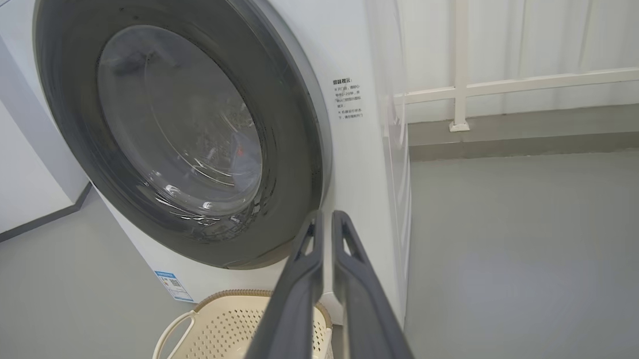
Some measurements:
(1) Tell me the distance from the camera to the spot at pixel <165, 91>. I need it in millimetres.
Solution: About 436 mm from the camera.
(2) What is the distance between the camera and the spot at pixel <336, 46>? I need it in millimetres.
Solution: Somewhere near 288 mm.
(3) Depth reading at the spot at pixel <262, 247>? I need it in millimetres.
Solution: The camera is 409 mm from the spot at pixel <262, 247>.
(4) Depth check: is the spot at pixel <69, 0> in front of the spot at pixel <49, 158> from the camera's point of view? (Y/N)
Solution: Y.
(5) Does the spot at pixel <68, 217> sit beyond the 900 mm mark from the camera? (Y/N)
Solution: Y.
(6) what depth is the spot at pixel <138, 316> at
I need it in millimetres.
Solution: Somewhere near 715 mm.
